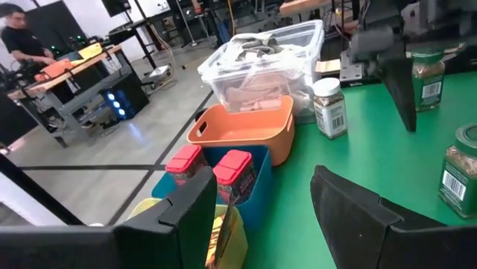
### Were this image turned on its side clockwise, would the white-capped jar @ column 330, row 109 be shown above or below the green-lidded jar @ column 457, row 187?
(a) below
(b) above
b

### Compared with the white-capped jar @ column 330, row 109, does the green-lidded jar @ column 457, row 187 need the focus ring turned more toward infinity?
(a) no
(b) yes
a

